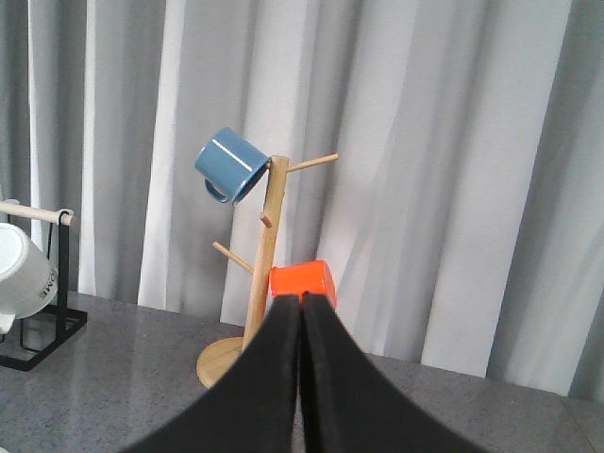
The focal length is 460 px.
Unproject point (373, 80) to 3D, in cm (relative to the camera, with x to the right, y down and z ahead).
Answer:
(9.7, -17.6, 61.0)

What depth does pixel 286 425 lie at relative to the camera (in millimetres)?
62

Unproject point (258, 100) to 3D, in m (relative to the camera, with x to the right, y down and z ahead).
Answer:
(-0.057, -0.160, 0.648)

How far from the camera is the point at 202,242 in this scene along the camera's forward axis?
744 millimetres

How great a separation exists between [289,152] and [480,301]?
0.342 metres

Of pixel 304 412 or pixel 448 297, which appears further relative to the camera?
pixel 448 297

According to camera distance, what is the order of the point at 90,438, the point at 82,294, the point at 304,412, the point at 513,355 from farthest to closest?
the point at 82,294, the point at 513,355, the point at 90,438, the point at 304,412

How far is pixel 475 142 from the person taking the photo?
2.015 feet

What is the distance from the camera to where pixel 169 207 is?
27.22 inches

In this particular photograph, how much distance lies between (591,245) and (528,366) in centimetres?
20.0

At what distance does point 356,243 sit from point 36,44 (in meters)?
0.522

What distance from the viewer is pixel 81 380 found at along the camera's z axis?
1.816 ft

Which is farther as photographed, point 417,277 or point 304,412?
point 417,277

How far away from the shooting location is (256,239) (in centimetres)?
70.0

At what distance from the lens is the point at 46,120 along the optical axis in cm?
68.8

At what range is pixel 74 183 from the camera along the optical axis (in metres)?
0.730

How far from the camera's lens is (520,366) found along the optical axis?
0.690 m

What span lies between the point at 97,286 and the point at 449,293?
546 mm

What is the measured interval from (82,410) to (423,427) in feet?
1.786

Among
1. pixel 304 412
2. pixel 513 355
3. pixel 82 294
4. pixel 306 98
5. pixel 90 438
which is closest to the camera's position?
pixel 304 412

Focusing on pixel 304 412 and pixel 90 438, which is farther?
pixel 90 438

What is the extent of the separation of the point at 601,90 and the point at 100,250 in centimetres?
73.4

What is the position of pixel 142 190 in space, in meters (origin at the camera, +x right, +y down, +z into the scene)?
(-0.243, -0.039, 0.728)
